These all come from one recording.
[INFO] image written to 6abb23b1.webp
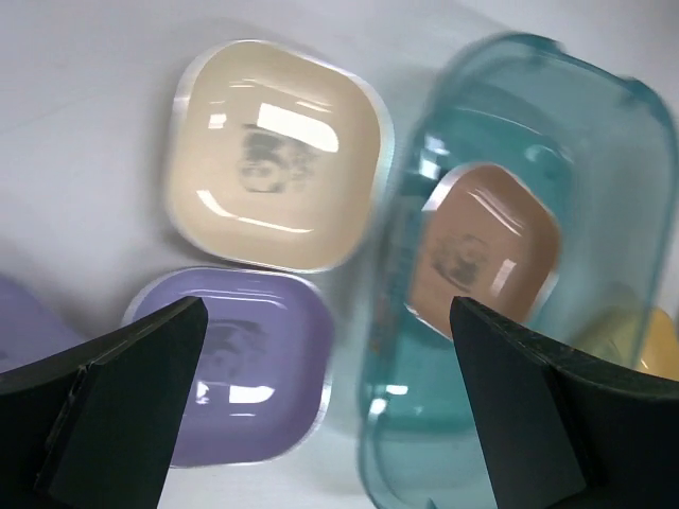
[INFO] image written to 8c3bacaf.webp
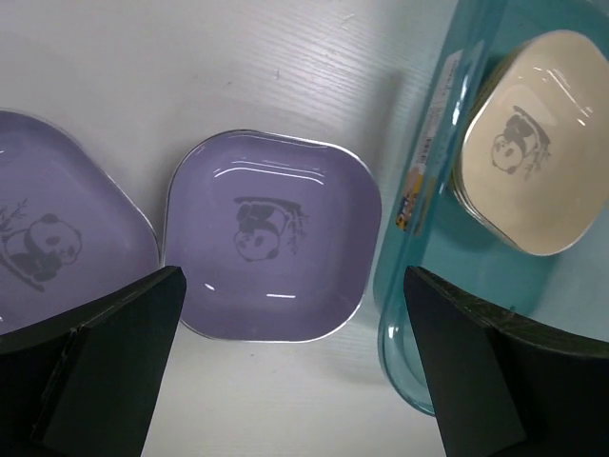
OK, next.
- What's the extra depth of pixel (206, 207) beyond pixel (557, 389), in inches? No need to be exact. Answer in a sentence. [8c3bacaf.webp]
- Behind pixel (557, 389), at a greater camera distance, sits pixel (206, 207), by 8 in.
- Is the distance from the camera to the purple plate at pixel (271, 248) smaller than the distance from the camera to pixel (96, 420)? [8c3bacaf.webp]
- nope
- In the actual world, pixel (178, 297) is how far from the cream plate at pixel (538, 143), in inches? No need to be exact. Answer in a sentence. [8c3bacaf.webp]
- The distance separating pixel (178, 297) and the cream plate at pixel (538, 143) is roughly 12 in.
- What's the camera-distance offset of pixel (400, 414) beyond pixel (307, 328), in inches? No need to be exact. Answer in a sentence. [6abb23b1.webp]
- Measured from the camera, pixel (400, 414) sits behind pixel (307, 328) by 2 in.
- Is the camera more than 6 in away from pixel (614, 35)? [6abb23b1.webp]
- yep
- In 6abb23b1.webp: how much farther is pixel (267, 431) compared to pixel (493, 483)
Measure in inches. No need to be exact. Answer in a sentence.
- The difference in camera distance, pixel (267, 431) minus pixel (493, 483), is 8 in.
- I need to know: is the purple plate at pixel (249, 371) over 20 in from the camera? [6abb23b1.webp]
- nope
